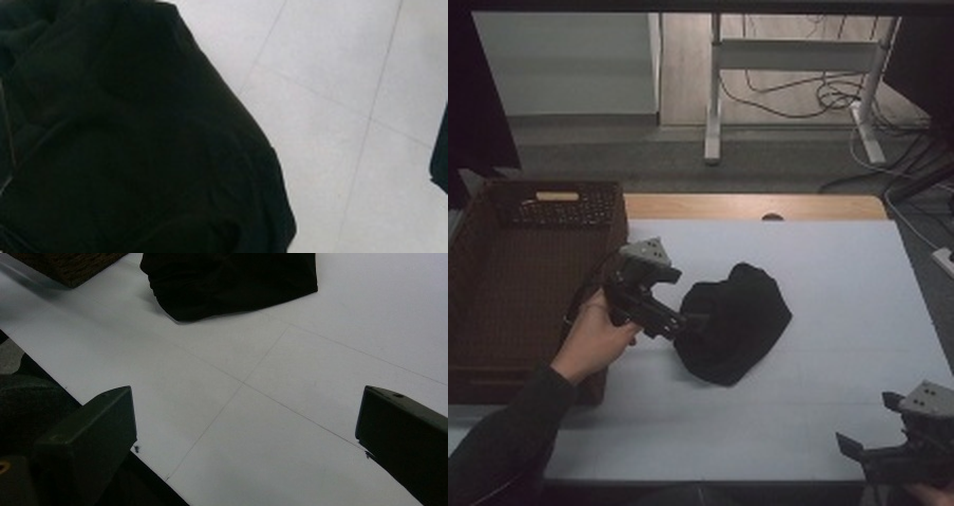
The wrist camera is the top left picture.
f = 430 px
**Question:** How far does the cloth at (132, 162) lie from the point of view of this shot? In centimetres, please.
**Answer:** The cloth at (132, 162) lies at roughly 17.9cm from the camera.

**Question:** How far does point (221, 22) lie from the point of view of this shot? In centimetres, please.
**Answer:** Point (221, 22) lies at roughly 33.4cm from the camera.

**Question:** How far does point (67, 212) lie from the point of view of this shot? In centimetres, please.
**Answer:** Point (67, 212) lies at roughly 17.0cm from the camera.

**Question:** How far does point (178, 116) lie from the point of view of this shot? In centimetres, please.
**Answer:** Point (178, 116) lies at roughly 19.7cm from the camera.

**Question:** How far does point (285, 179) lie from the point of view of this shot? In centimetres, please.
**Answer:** Point (285, 179) lies at roughly 27.3cm from the camera.

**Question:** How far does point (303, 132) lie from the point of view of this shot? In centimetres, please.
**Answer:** Point (303, 132) lies at roughly 29.6cm from the camera.

